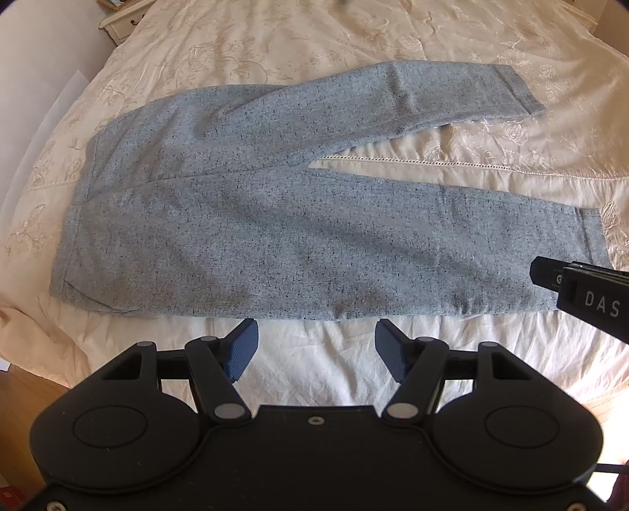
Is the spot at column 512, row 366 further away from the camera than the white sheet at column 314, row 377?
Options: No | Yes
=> No
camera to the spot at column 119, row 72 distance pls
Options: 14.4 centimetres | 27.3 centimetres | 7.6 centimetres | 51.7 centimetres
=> 51.7 centimetres
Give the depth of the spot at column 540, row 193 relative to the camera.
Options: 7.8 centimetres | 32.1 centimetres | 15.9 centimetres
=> 32.1 centimetres
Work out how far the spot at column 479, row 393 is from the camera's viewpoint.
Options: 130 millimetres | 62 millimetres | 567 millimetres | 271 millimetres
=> 62 millimetres
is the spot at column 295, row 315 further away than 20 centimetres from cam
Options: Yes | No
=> Yes
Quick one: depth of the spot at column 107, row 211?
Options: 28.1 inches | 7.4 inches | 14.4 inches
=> 14.4 inches
